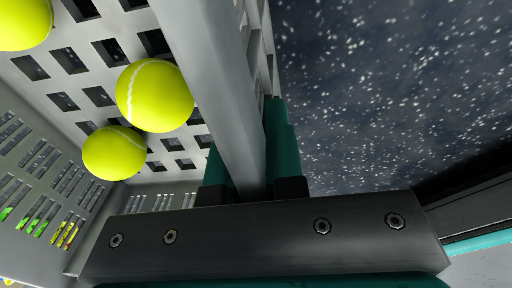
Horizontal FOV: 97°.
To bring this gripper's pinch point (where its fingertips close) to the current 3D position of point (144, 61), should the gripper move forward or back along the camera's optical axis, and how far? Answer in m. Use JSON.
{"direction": "forward", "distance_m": 0.054}

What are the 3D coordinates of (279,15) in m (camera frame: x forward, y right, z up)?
(0.262, 0.027, 0.148)

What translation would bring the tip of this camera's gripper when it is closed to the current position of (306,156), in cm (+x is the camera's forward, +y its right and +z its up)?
(31.1, 9.6, -3.4)

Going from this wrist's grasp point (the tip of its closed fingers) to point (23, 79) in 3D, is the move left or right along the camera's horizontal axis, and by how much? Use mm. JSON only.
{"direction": "left", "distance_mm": 252}

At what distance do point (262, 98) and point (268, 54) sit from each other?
0.067 meters

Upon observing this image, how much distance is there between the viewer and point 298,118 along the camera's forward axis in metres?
0.373

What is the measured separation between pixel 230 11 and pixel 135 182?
1.287 ft

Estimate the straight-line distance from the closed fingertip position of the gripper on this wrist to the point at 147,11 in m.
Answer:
0.146

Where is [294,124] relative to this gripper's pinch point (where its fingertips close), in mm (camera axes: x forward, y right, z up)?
(253, 63, 24)

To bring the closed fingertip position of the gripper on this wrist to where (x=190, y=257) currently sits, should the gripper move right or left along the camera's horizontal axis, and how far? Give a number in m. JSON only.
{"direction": "left", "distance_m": 0.020}

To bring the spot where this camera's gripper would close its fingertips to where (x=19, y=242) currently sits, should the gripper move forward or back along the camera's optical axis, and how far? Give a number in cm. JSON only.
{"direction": "forward", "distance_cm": 11.3}

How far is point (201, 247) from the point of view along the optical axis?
62 millimetres

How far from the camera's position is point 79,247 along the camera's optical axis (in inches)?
11.93

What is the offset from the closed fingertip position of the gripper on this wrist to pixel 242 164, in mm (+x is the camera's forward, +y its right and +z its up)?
(-61, -6, -16)

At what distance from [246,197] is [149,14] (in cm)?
18.5

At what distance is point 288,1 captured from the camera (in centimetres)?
25.1

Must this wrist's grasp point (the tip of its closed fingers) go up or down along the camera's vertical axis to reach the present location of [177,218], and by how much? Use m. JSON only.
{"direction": "down", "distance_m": 0.032}

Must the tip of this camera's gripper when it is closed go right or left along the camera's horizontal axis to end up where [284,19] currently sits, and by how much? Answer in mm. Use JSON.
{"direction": "right", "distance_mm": 31}

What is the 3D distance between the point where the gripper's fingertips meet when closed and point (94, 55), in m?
0.195

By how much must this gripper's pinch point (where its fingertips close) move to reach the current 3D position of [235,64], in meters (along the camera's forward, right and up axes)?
(-0.075, -0.007, 0.010)
